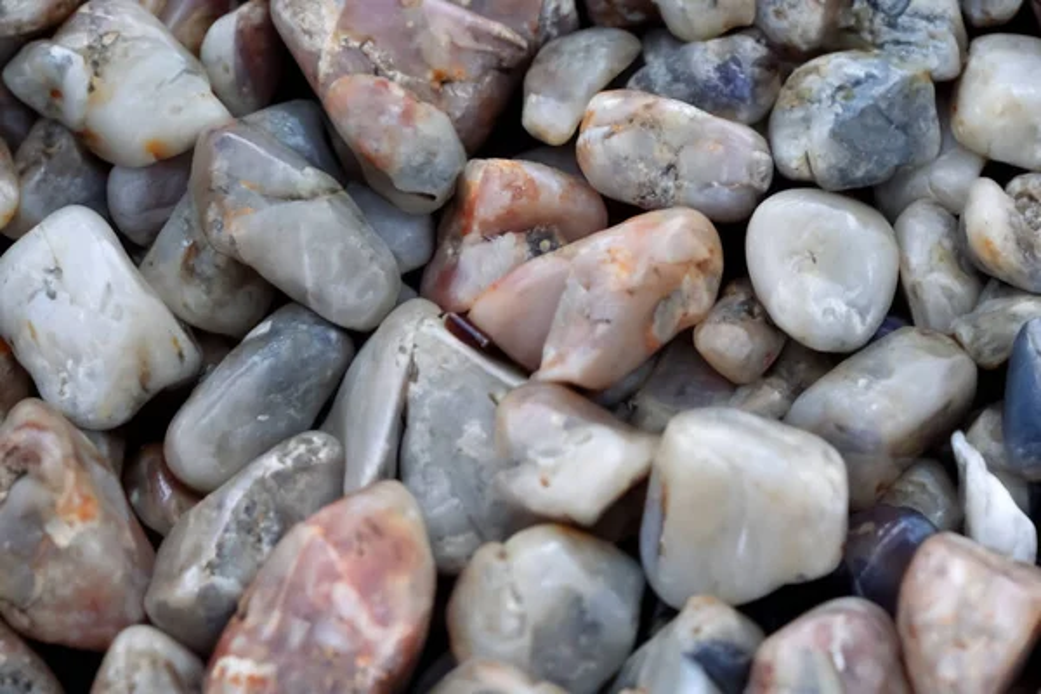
The mottled stone at pixel <238, 536> closer than 30 centimetres to the lens? Return JSON. -> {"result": true}
Tell me how far into the scene the smooth round stone at pixel <739, 507> sits, measured from the camera. Answer in cm. Return JSON. -> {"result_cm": 20.7}
How far does the surface at <61, 387> lie from the point of view of this shot (cm)? Return JSON. -> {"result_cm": 23.8}
depth from camera for the surface at <804, 23>
Answer in cm. Return JSON. -> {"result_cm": 23.9}
Estimate how far from the lens the surface at <269, 523> is. Answer in cm. Return JSON. -> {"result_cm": 22.3}
What is the distance between the camera and the surface at <370, 23> (cm)? Return JSON. -> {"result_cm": 24.5}
